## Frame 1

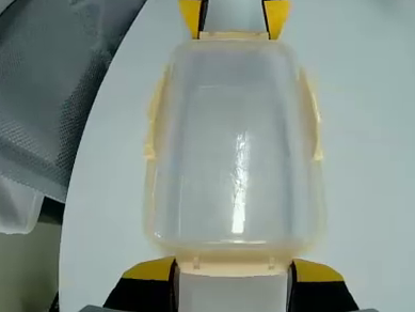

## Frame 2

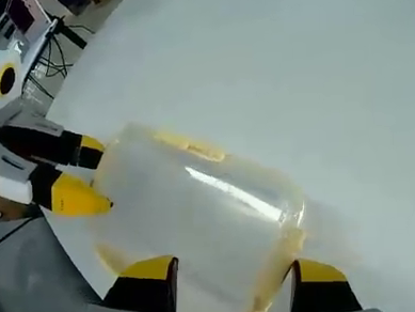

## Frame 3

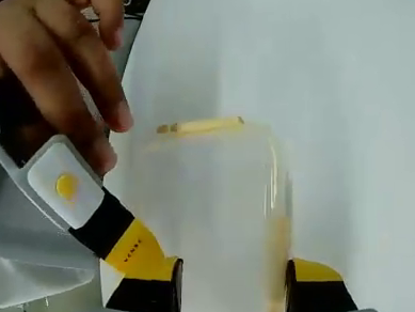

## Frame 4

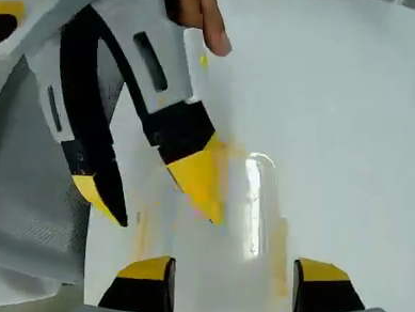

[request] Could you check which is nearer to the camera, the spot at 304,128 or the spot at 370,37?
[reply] The spot at 304,128
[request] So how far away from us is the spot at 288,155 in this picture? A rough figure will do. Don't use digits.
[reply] Two hundred fifty-two millimetres
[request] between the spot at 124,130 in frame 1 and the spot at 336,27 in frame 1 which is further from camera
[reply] The spot at 336,27 in frame 1
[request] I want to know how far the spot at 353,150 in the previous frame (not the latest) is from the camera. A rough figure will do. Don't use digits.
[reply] One hundred sixty-five millimetres
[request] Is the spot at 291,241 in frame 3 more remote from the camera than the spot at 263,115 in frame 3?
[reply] No
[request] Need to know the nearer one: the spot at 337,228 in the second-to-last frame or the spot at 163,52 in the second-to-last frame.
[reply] The spot at 337,228 in the second-to-last frame
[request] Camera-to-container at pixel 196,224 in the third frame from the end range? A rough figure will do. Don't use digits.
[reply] Two hundred four millimetres
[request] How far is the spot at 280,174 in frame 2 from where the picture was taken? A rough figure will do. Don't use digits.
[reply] One hundred eighty-seven millimetres
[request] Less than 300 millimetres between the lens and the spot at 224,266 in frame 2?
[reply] Yes
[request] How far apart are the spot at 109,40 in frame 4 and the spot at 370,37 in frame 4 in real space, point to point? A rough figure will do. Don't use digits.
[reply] Four hundred ninety-six millimetres
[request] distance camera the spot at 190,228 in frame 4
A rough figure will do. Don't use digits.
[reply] Two hundred thirty-six millimetres
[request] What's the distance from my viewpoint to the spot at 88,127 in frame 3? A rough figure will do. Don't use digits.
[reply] Eighty-three millimetres
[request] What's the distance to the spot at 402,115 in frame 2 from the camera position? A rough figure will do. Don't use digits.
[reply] One hundred forty-four millimetres
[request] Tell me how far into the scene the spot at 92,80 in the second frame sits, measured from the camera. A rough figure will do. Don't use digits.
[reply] Four hundred forty-seven millimetres
